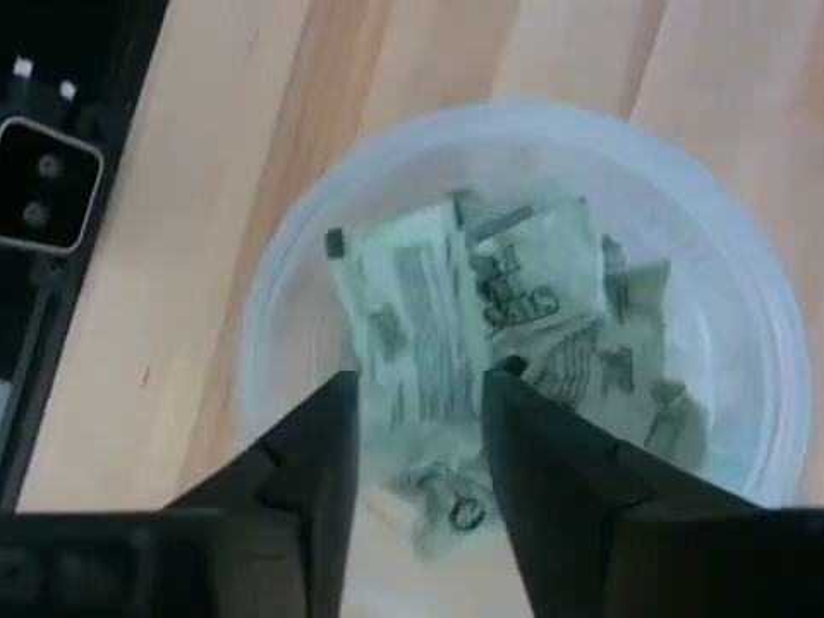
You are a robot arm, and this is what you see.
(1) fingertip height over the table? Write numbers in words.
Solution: eighty-four millimetres
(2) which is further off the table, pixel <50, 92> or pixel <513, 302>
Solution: pixel <513, 302>
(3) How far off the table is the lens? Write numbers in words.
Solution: one hundred ninety-three millimetres
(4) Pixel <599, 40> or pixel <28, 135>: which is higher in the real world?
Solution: pixel <28, 135>
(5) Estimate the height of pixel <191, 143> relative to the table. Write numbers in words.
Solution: zero millimetres
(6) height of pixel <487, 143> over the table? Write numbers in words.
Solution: eighty-one millimetres
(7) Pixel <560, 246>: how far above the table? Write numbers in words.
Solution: eighty millimetres
